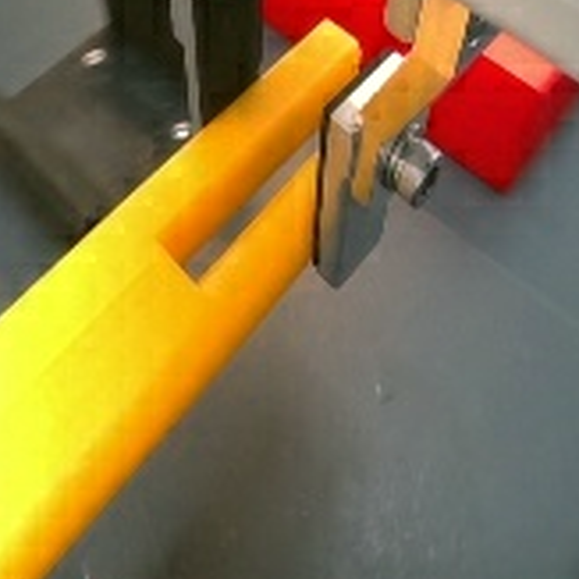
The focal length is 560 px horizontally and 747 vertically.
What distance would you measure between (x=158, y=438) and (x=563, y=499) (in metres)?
0.163

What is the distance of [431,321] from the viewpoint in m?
0.250

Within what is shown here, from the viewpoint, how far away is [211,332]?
13.0 centimetres

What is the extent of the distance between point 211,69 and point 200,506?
123mm

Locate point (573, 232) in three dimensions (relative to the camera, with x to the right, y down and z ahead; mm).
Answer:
(137, -21, 274)

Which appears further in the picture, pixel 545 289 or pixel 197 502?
pixel 545 289

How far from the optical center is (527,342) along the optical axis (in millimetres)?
245

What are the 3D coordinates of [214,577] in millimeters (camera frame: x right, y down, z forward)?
(-27, 78, 198)

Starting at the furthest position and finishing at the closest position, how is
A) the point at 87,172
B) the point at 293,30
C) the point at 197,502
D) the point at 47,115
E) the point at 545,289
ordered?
the point at 293,30, the point at 47,115, the point at 87,172, the point at 545,289, the point at 197,502

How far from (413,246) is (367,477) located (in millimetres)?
92

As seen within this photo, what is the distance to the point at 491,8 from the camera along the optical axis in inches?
2.74

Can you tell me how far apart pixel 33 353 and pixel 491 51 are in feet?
0.728

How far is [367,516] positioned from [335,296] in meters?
0.077

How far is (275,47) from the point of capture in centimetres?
33.9

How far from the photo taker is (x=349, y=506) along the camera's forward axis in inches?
8.33

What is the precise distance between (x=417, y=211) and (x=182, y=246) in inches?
6.47

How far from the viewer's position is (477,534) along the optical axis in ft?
0.680

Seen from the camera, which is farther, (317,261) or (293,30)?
(293,30)

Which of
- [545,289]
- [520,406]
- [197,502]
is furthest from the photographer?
[545,289]

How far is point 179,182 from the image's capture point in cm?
14.6

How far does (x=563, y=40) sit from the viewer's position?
0.065 m

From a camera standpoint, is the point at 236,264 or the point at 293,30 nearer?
the point at 236,264

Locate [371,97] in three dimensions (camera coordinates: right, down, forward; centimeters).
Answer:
(1.7, -3.1, 11.9)
